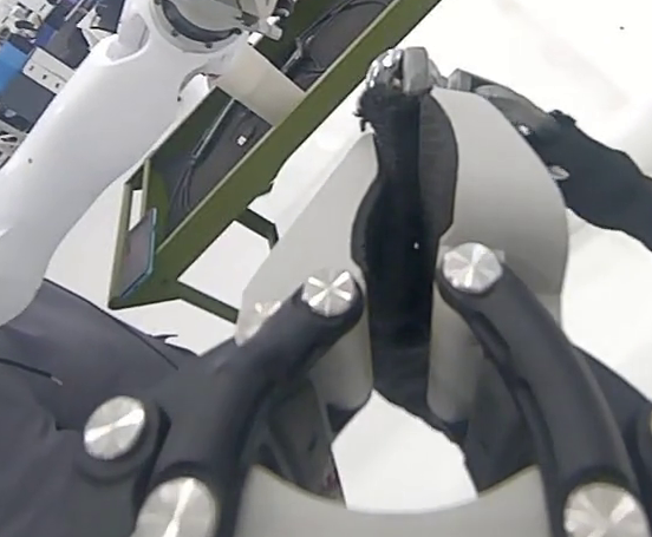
Prompt: Distance of pixel (599, 246) relative to pixel (364, 444), in cm? Answer in a sentence.
Response: From pixel (364, 444) to pixel (599, 246) it is 21.4cm.

Prompt: Which of pixel (522, 336) and pixel (599, 246) is at the greater distance from the camera? Answer in a sentence.
Response: Comparing pixel (522, 336) with pixel (599, 246), the object at greater depth is pixel (599, 246).

Prompt: In the actual world, pixel (522, 336) is how far from pixel (542, 414), in cm? Answer in a sentence.
Response: The vector from pixel (522, 336) to pixel (542, 414) has a length of 1.1cm.

Prompt: Any idea how far pixel (525, 181) is from pixel (285, 60), in cm? Answer in a sentence.
Response: Going straight from pixel (525, 181) to pixel (285, 60) covers 95.5cm.

